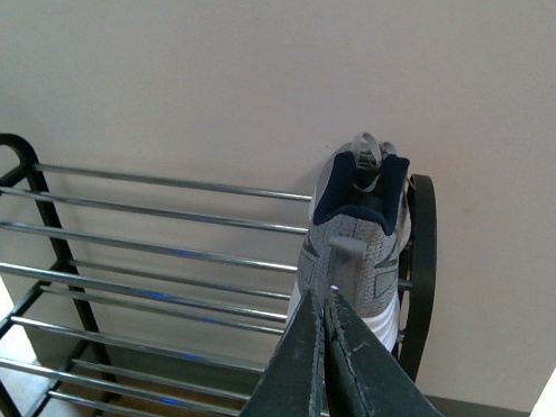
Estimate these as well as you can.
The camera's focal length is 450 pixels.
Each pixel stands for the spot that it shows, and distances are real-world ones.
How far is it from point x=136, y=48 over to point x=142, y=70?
about 0.024 m
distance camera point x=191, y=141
about 0.557 m
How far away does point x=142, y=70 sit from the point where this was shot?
about 0.523 m
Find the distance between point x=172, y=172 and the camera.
about 0.584 m
